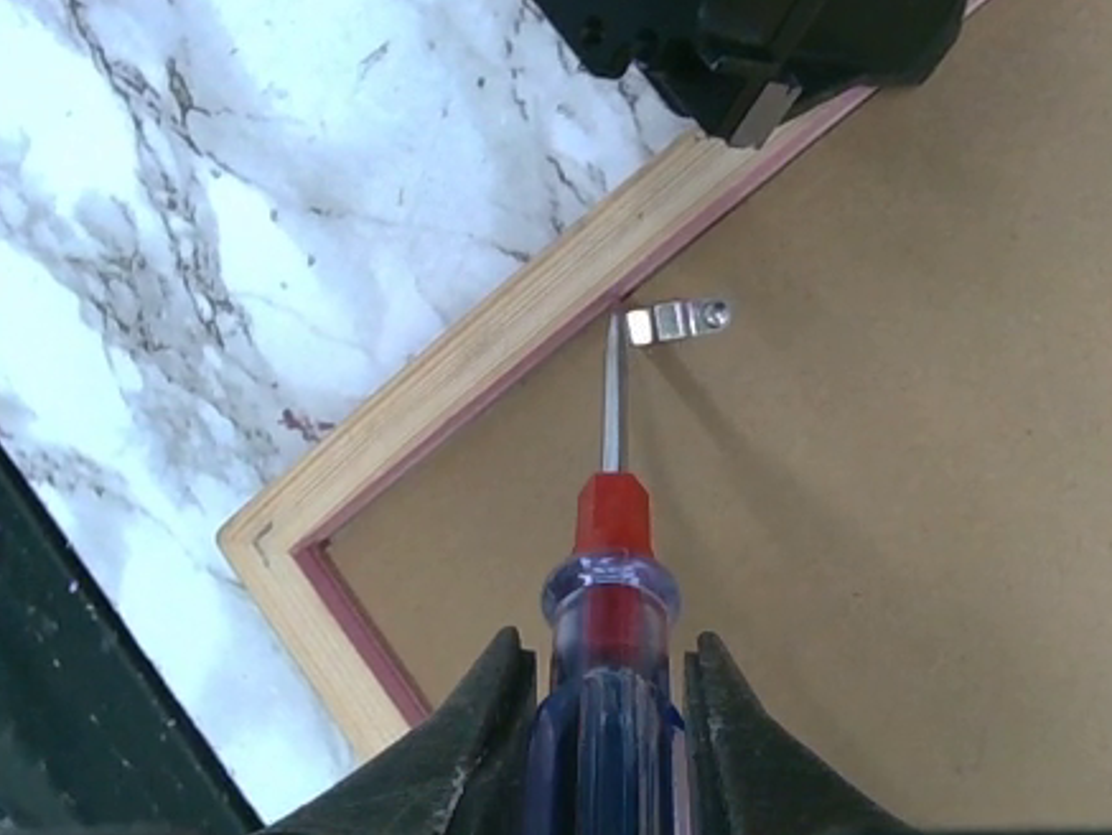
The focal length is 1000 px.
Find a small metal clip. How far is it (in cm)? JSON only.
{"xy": [673, 319], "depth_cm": 21.0}
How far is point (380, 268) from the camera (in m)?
0.237
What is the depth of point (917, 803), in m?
0.207
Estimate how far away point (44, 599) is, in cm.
26.9
